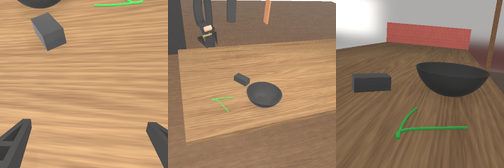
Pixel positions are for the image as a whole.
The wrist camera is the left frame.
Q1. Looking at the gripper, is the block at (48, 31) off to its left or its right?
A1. Left

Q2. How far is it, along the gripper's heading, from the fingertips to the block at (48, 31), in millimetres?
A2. About 257 millimetres

